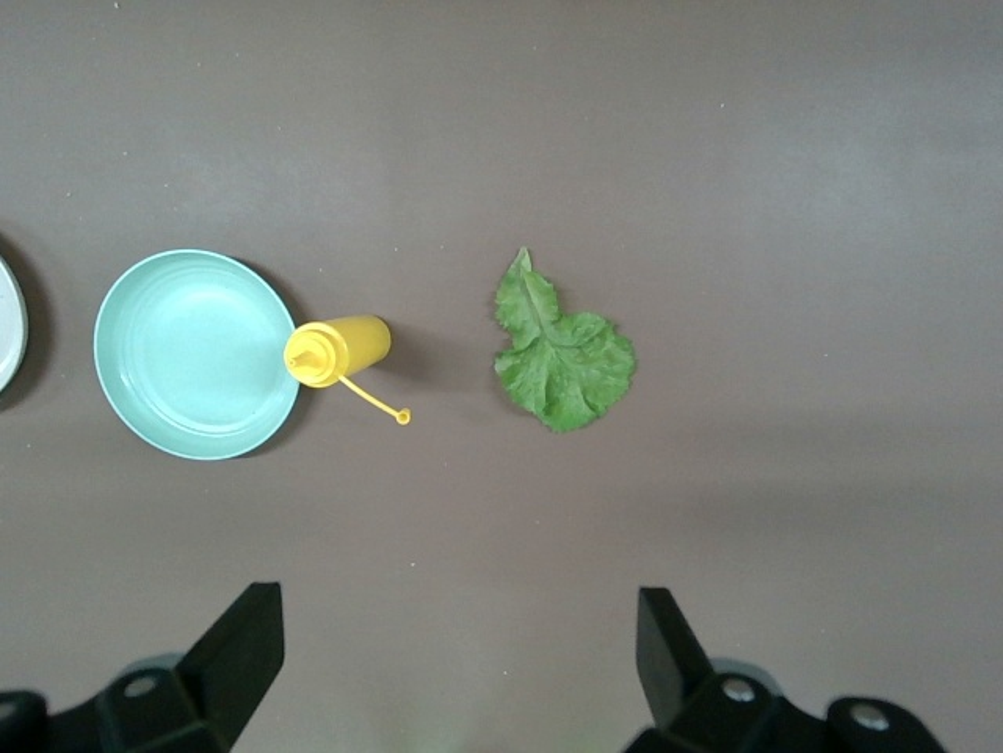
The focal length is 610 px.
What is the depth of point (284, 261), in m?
0.569
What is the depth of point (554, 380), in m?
0.567
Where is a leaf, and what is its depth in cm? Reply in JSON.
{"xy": [566, 369], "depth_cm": 56.6}
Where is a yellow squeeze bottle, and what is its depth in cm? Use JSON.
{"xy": [325, 352], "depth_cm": 42.7}
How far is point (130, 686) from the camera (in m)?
0.104
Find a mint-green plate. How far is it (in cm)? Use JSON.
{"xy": [193, 330], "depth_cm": 57.8}
